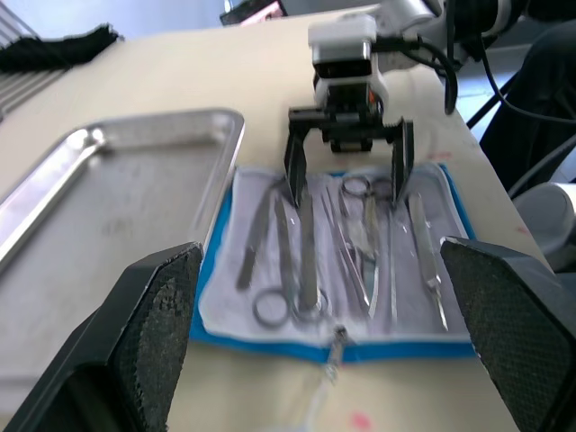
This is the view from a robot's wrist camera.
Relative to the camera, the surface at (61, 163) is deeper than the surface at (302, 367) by 17.0 cm.
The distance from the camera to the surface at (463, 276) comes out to 9.1 cm.
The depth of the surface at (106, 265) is 26.9 cm.
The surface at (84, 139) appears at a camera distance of 38.7 cm.
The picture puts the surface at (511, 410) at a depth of 7.2 cm.
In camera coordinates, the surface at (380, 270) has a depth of 22.4 cm.
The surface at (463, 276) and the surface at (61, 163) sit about 39.2 cm from each other.
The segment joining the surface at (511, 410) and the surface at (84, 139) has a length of 43.2 cm.
